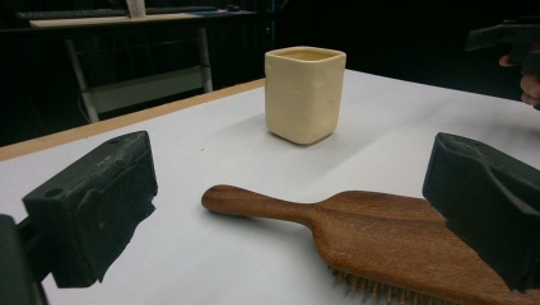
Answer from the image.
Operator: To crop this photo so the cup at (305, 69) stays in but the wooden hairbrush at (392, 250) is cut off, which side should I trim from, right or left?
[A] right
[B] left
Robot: A
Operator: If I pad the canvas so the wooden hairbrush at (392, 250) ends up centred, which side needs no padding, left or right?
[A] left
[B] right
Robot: A
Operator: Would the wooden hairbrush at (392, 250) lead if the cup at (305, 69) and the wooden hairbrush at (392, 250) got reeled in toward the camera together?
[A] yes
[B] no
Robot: A
